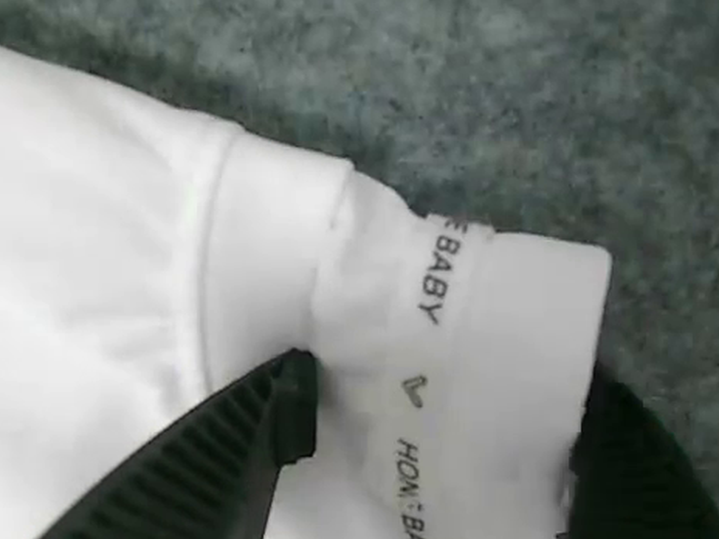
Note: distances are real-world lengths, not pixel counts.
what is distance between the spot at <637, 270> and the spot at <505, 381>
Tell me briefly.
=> Around 44 millimeters.
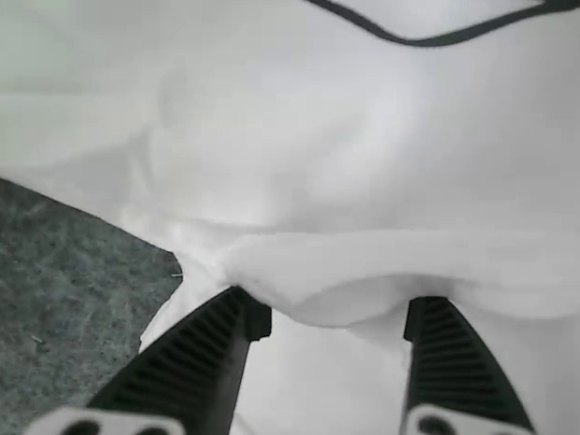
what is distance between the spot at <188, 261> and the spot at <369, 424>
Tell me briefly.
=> Around 95 millimeters.
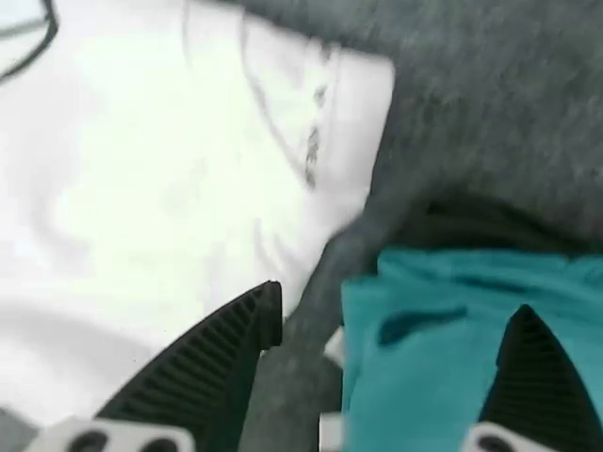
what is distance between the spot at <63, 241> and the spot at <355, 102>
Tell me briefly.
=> Around 133 millimeters.
